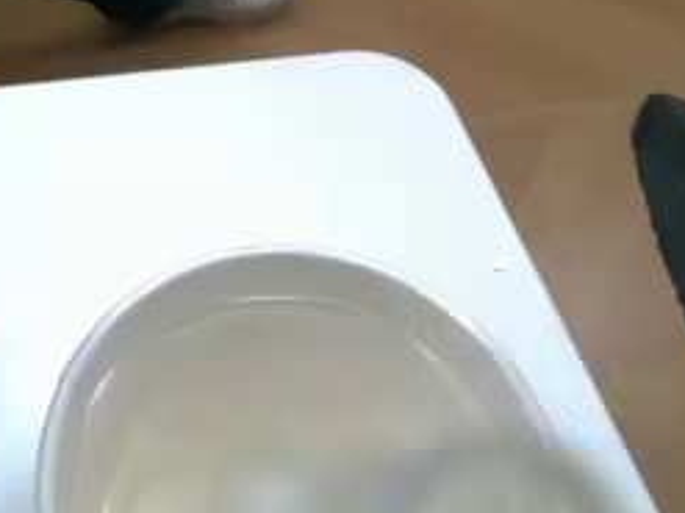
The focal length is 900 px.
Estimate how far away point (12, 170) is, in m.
0.269
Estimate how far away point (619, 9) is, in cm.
146.6
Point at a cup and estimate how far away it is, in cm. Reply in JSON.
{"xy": [284, 267], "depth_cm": 15.0}
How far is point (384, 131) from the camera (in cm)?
29.3
